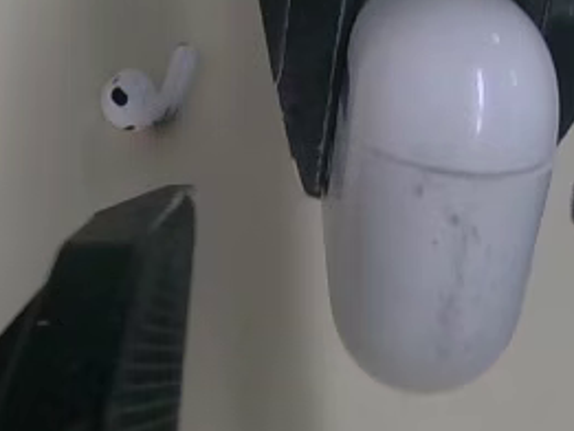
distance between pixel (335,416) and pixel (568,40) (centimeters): 12.5
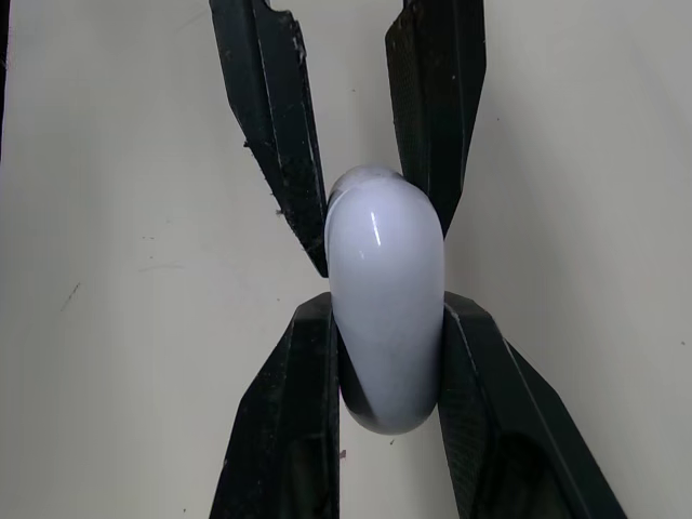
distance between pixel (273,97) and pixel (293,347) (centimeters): 4.3
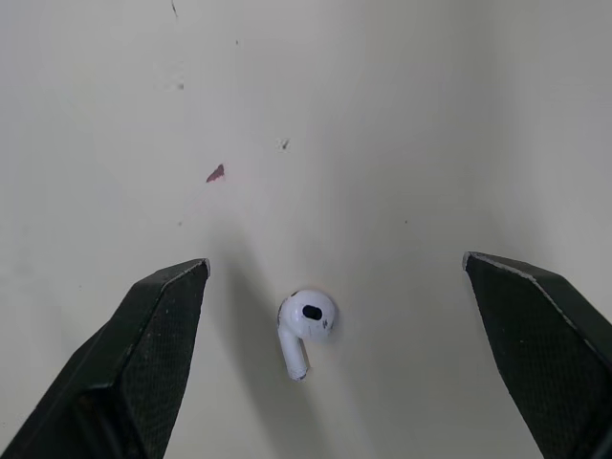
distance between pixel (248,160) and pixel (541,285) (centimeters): 8.3
